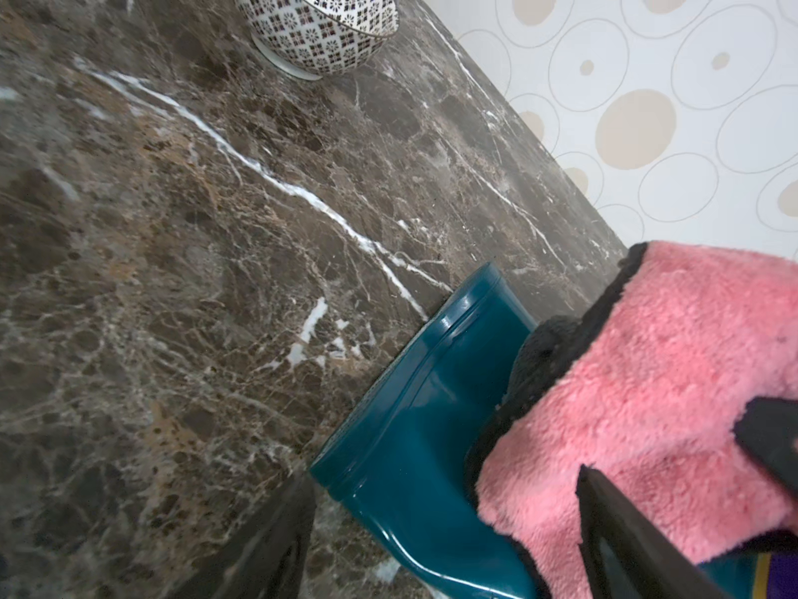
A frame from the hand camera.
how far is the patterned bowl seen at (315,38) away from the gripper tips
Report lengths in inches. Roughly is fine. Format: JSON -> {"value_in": 9}
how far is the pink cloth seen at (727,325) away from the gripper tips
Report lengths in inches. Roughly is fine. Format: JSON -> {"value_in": 4}
